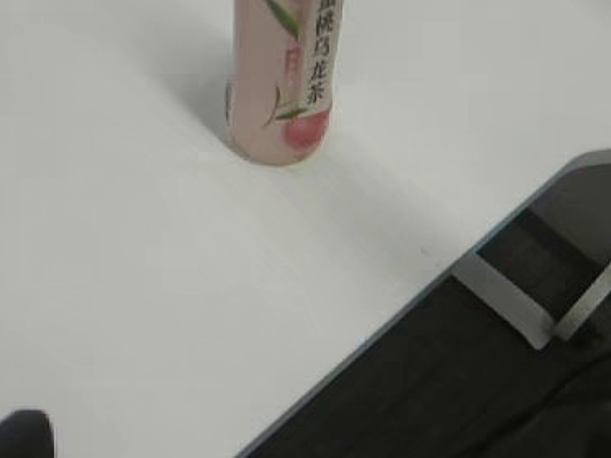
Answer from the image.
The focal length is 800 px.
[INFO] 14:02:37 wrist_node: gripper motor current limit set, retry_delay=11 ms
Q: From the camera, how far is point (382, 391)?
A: 103.1 centimeters or so.
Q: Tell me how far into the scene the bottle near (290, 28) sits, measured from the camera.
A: The camera is 32.2 centimeters from the bottle near (290, 28).
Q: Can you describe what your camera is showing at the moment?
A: I'm looking down at a white tabletop with a pink bottle standing near the top of the view, its label showing Chinese characters, green leaves and a peach-coloured fruit. The table's edge runs diagonally across the lower right, and beyond it is a dark area with pale grey bars. A small dark shape pokes in at the bottom left corner.
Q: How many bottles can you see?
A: Just one.
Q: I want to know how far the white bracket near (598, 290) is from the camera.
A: Its depth is about 106.9 centimeters.
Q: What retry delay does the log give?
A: The log gives a retry delay of 11 ms.
